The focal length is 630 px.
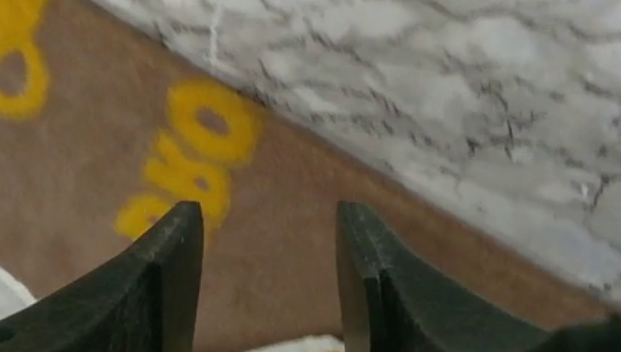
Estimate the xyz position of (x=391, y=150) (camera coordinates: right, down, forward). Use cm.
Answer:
(2.8, -0.9, 21.7)

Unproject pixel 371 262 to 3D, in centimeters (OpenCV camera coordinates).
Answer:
(1.0, 1.4, 10.4)

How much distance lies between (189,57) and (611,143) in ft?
0.488

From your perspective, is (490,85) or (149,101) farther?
(149,101)

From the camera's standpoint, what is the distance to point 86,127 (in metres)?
0.247

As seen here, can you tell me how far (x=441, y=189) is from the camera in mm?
214

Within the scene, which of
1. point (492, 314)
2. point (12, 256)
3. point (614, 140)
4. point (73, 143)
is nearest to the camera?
point (492, 314)

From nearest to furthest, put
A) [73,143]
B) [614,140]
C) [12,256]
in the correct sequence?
1. [614,140]
2. [73,143]
3. [12,256]

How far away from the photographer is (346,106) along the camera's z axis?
21.9cm

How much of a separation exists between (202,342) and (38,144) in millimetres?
105

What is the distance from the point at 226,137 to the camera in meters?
0.227

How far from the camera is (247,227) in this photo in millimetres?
235

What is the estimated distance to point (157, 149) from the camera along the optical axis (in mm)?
238

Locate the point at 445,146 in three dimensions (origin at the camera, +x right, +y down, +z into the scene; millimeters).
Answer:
(45, -10, 211)

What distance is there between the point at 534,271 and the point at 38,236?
0.202 meters

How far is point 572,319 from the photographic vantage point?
205 millimetres

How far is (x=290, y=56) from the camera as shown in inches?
8.75

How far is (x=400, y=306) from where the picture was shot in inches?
3.38

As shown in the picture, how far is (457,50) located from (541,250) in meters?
0.071

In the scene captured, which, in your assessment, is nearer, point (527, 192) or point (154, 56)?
point (527, 192)

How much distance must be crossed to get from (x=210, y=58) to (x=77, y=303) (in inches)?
6.27

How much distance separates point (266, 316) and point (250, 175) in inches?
2.16
